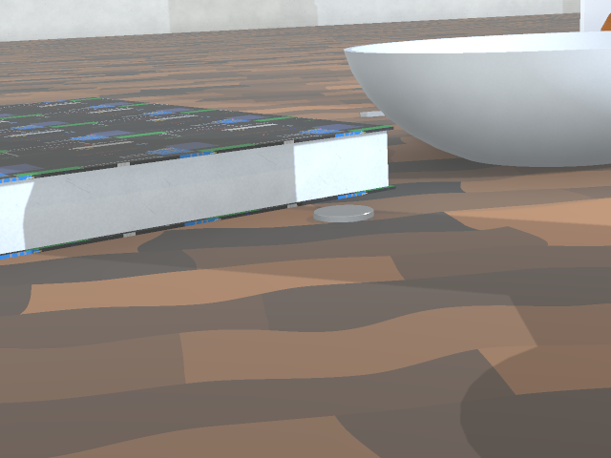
the coin at pixel (343,214) distance to camera ... 31.3 cm.
pixel (315,394) z distance from camera ... 17.5 cm.
foreground pick, pixel (103,78) vs pixel (24,125) ... Pixel (24,125).
depth at pixel (117,158) ... 31.1 cm.
measured depth of pixel (294,13) ... 335.8 cm.
nearest to cam (pixel (39,223)|pixel (377,80)) ... Pixel (39,223).
the coin at pixel (343,214) to pixel (24,125) dist ... 16.8 cm.
Distance (pixel (315,394), pixel (39,223)) ... 14.2 cm.
